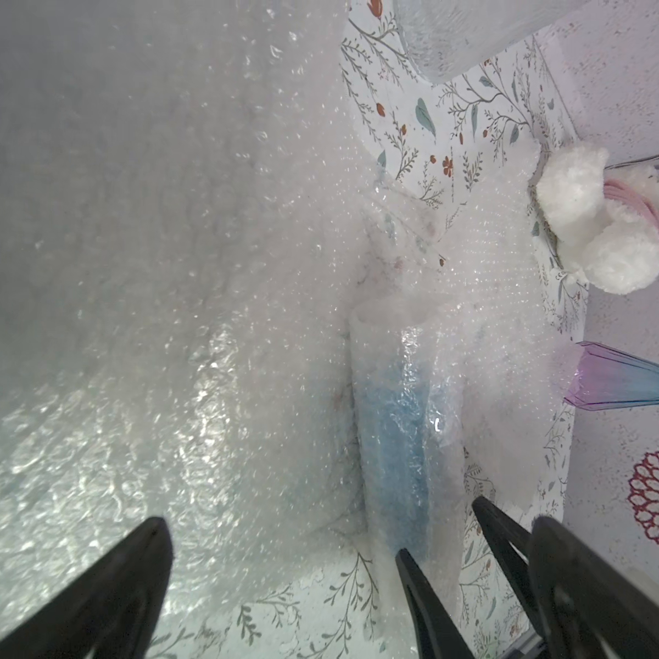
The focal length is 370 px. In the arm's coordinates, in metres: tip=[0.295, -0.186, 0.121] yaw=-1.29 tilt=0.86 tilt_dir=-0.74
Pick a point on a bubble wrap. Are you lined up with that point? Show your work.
Bubble wrap: pixel (111, 166)
Spot straight below the gripper: (189, 429)
Gap right in the image ≈ -0.027 m
Gap up in the image ≈ 0.108 m
Image right, in the arm's axes = (cos(yaw), sin(yaw)) = (cos(-1.29), sin(-1.29)) = (0.277, -0.961)
Image up, in the arm's axes = (-sin(yaw), cos(yaw)) = (0.961, 0.277)
Move = gap right * image right + gap up * image up = -0.027 * (0.277, -0.961) + 0.108 * (0.961, 0.277) = (0.096, 0.056) m
Target = tip + move = (0.295, -0.186) + (0.096, 0.056) = (0.391, -0.130) m
Distance to move = sqrt(0.096^2 + 0.056^2) = 0.111 m
Lined up (within 0.02 m)? 0.111 >= 0.02, so no
